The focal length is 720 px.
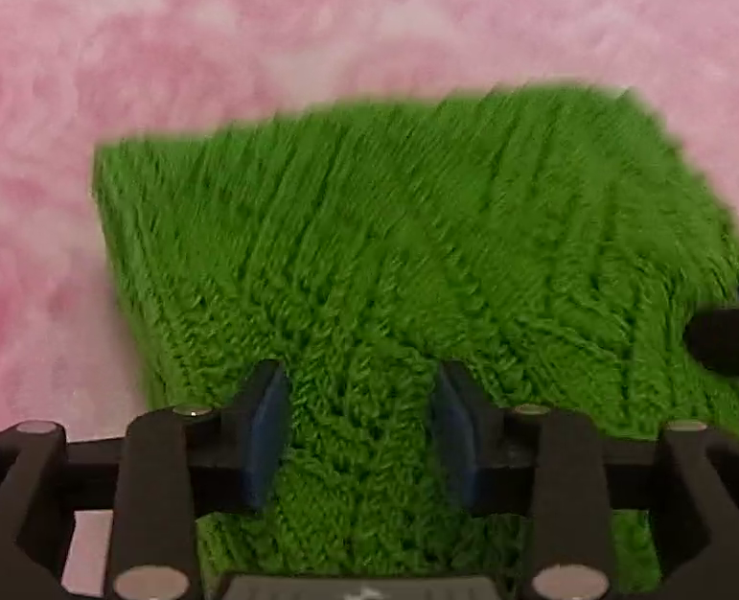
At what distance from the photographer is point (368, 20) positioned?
34.7cm

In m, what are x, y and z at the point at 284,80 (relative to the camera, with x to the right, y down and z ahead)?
(-0.037, -0.095, 0.302)

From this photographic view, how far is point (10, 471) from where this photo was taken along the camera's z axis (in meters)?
0.082

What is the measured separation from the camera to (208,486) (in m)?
0.099

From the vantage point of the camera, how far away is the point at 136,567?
0.221 ft

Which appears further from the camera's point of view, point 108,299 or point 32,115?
point 32,115

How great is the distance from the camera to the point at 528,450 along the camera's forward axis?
104 millimetres

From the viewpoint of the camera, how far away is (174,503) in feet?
0.260

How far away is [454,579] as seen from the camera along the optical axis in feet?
0.219

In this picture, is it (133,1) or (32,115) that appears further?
(133,1)

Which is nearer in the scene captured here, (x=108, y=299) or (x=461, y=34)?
(x=108, y=299)

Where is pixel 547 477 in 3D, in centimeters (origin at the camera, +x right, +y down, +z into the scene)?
(2.2, 2.3, 8.6)

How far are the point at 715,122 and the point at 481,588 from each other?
35.2 centimetres

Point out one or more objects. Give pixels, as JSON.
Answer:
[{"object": "green knitted garment", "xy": [422, 258]}]

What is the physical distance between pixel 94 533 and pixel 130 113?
175mm

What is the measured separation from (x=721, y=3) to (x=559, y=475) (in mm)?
513

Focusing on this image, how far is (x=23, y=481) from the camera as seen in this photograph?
0.261 ft
